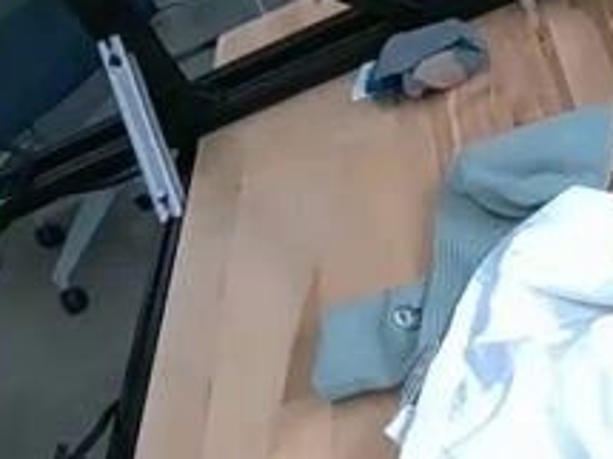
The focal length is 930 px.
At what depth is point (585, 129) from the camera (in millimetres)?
567

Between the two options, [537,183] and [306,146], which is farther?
[306,146]

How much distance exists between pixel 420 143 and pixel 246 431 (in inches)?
9.91

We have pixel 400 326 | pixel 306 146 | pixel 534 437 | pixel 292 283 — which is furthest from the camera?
pixel 306 146

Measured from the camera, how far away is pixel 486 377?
0.44m

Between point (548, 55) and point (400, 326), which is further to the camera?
point (548, 55)

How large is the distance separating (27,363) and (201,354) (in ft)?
6.39

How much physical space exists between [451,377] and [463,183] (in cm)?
16.5

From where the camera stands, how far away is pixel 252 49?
89.5 centimetres

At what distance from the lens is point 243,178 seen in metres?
0.77

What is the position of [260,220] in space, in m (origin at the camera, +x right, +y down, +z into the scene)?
(-0.031, -0.005, 0.709)

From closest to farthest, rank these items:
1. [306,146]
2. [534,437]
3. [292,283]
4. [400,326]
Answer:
[534,437]
[400,326]
[292,283]
[306,146]

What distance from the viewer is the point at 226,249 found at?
70.2 cm

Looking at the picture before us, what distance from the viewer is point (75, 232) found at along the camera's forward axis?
2787mm

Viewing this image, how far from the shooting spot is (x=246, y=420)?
0.55 metres

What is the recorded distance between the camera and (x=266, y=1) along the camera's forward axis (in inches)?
37.84

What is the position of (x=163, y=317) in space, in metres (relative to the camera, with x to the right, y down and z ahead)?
(-0.097, 0.064, 0.678)

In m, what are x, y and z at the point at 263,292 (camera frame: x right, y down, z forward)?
(-0.027, 0.043, 0.640)

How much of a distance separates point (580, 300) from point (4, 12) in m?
2.50

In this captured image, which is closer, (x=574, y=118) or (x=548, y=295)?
(x=548, y=295)

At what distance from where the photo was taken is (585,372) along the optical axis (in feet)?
1.38

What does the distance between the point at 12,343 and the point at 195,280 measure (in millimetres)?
2006

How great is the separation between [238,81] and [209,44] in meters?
0.09
